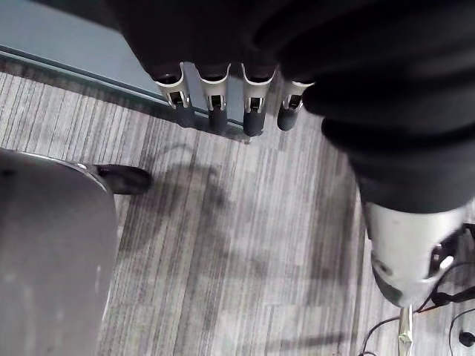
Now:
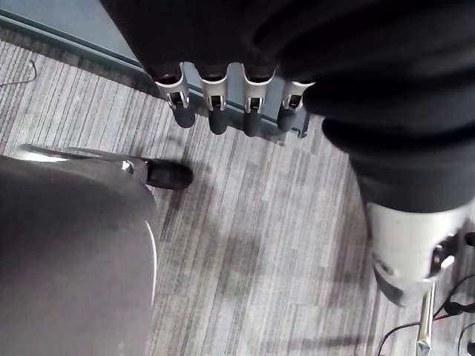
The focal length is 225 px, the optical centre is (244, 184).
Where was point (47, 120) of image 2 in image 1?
out of view
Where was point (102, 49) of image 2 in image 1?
[30, 55]
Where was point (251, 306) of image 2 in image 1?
[223, 311]
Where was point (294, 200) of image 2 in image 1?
[263, 199]
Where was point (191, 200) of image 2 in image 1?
[152, 206]
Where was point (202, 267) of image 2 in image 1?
[167, 274]
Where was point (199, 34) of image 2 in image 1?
on the gripper
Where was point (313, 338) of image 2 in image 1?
[292, 339]
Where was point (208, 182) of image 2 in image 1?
[169, 186]
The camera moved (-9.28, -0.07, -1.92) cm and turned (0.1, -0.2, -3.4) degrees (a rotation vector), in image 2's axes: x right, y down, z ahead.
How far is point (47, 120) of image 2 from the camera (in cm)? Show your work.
Match in image 1: out of view, so can't triangulate
Estimated depth ≈ 47.8 cm
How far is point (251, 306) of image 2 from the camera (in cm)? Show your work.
Match in image 1: (223, 311)
Lens distortion: small
Without the rotation = (223, 311) rotated by (-0.1, 0.2, 3.4) degrees = (216, 310)
Parallax in x = 216 − 251 = -35 px
Pixels from centre = 216 − 244 = -28 px
Depth = (focal length × move right − pixels from centre × move ahead) / parallax = (225 × (-9.28) − (-28) × (-1.92)) / (-35) = (-2088 − 53.76) / (-35) = -2141.76 / (-35) = 61.2 cm
